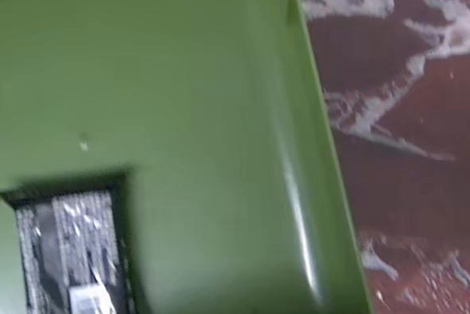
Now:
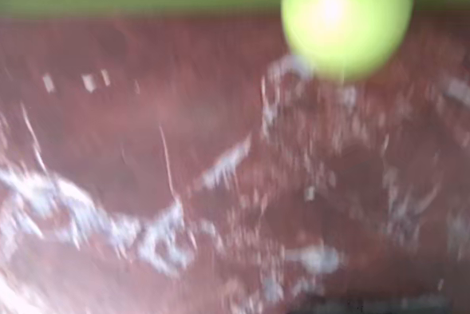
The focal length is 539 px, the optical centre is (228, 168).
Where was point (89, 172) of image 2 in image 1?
out of view
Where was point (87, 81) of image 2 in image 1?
out of view
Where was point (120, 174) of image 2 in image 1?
out of view
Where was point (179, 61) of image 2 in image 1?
out of view
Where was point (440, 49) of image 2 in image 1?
out of view
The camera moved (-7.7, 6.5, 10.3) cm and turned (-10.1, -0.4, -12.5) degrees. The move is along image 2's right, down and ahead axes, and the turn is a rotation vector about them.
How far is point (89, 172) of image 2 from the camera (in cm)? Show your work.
In image 1: out of view, so can't triangulate
Estimated depth ≈ 19.7 cm
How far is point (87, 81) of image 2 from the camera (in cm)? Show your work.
In image 1: out of view, so can't triangulate
Estimated depth ≈ 20.0 cm
